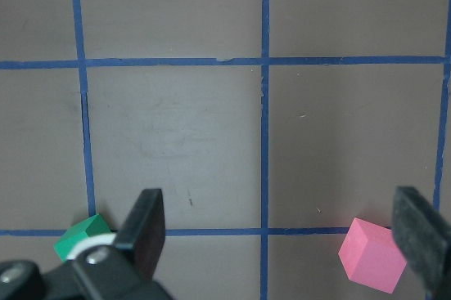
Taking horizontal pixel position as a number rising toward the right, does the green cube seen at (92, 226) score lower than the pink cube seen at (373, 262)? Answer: yes
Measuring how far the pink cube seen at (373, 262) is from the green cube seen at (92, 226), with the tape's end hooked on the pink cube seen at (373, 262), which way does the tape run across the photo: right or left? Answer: left
